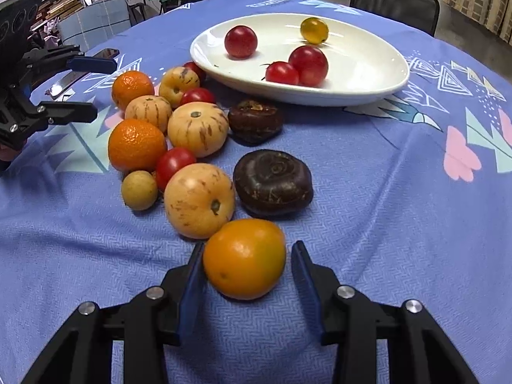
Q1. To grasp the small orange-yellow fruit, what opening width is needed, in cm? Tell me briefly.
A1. 3.8 cm or so.

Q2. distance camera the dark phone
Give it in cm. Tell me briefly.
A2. 36.0 cm from the camera.

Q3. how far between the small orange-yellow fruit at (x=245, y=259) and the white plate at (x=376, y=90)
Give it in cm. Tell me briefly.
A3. 16.1 cm

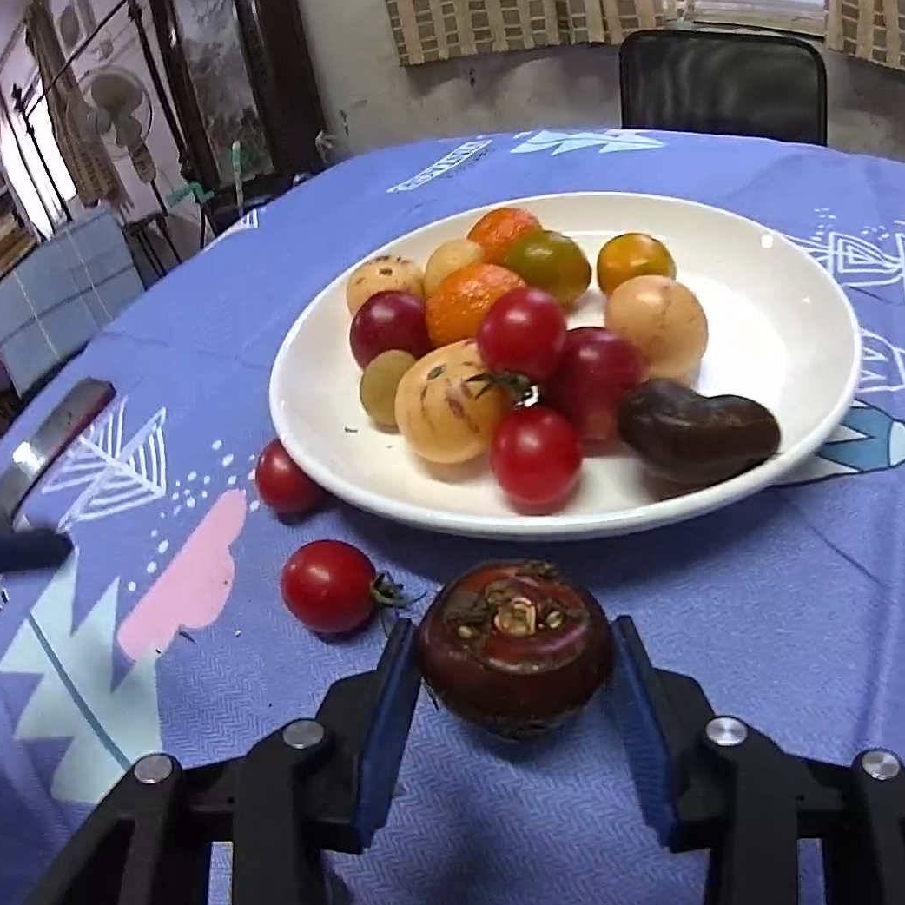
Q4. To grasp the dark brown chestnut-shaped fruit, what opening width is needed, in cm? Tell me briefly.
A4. 4.0 cm or so.

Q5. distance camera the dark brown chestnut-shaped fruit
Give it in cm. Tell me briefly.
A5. 10.4 cm from the camera.

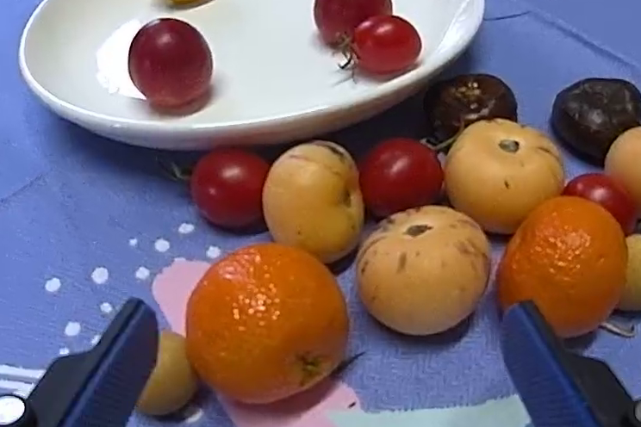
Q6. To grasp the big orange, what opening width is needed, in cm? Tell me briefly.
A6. 4.5 cm or so.

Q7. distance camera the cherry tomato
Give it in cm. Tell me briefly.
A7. 23.5 cm from the camera.

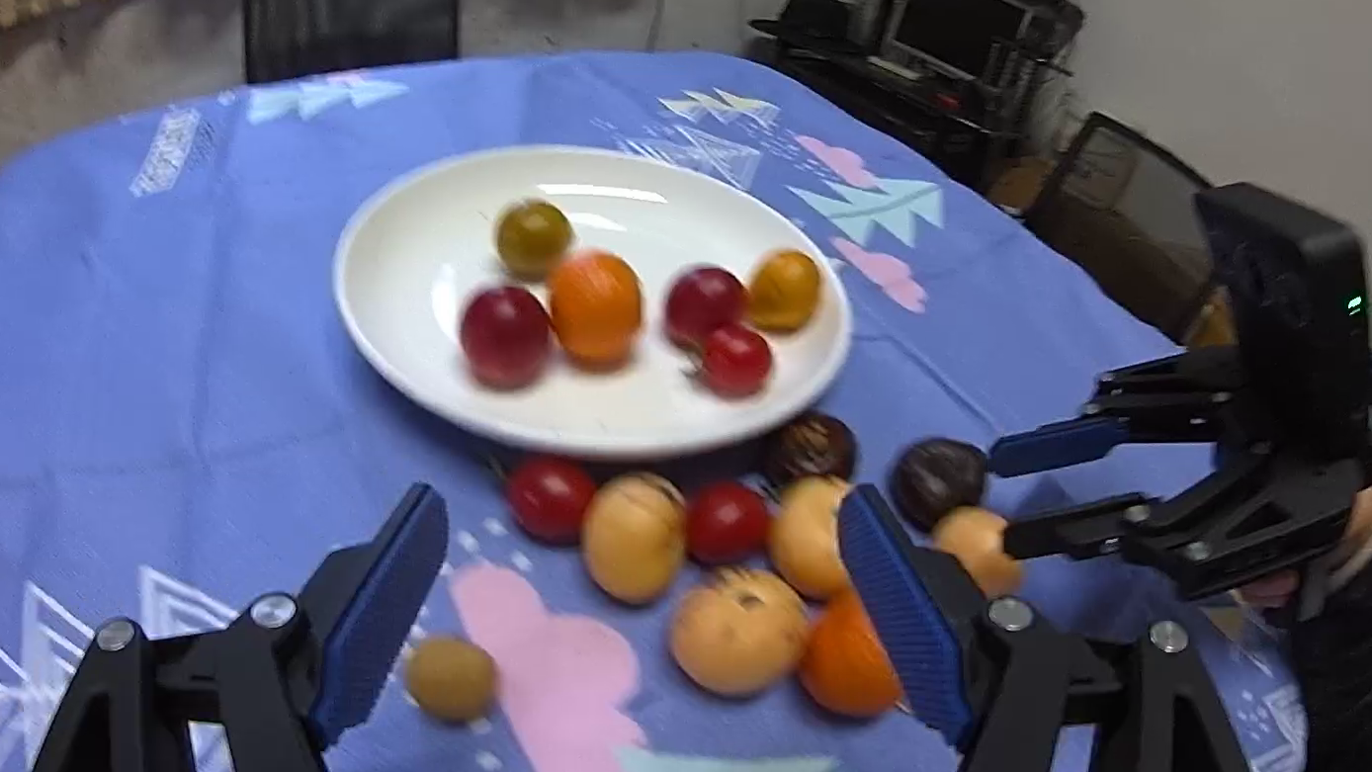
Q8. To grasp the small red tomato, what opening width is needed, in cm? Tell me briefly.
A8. 3.2 cm or so.

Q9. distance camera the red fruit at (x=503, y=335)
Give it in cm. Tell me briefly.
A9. 23.5 cm from the camera.

